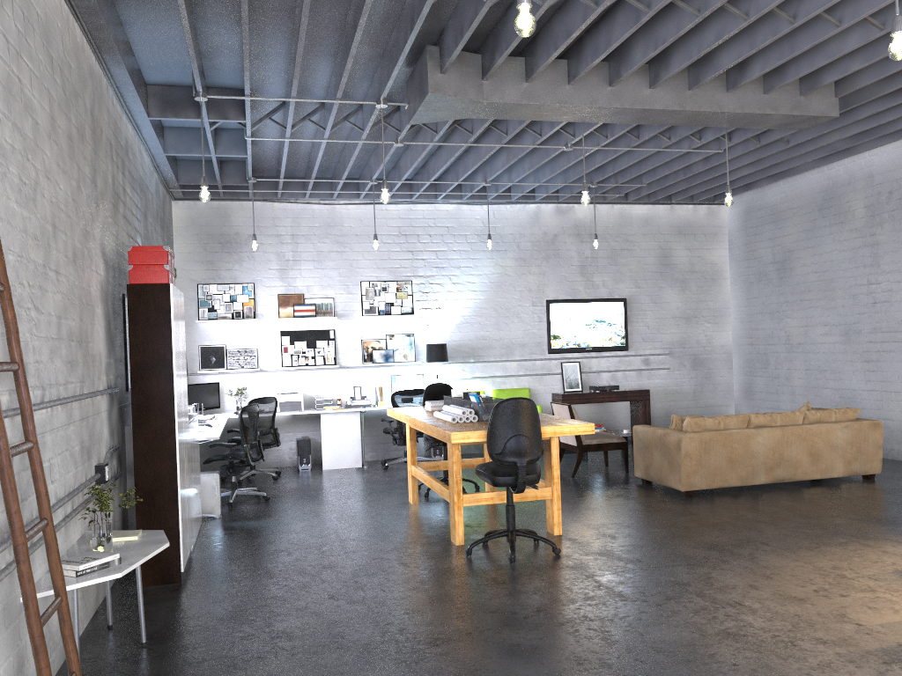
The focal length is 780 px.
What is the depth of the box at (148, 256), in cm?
540.1
